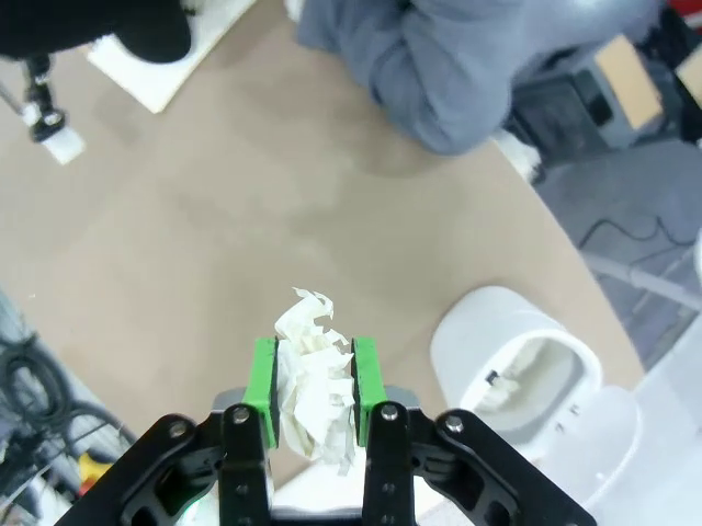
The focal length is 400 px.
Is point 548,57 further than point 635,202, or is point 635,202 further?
point 635,202

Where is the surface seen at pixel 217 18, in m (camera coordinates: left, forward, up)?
(0.143, 0.350, 0.273)

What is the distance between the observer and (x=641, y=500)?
98.5 cm

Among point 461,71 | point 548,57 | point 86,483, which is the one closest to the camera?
point 461,71

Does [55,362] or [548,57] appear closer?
[55,362]

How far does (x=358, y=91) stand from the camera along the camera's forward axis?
375 mm

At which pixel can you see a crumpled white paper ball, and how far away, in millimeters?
(308, 385), 123 millimeters

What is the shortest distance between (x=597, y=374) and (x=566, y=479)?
99 millimetres

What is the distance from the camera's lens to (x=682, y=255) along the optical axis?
52.08 inches

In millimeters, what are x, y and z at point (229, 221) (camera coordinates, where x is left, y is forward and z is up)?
(129, 407, 53)

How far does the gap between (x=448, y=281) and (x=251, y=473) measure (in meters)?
0.368

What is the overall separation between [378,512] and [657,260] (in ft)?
5.873

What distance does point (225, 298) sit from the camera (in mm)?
428

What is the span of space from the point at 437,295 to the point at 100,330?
419mm

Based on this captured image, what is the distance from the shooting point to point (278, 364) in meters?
0.131

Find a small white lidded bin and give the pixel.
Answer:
(516, 362)

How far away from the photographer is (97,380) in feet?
1.501

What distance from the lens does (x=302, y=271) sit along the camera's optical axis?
0.420m

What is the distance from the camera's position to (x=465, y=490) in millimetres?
92
